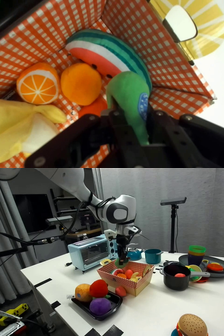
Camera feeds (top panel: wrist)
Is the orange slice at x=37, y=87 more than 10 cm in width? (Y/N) N
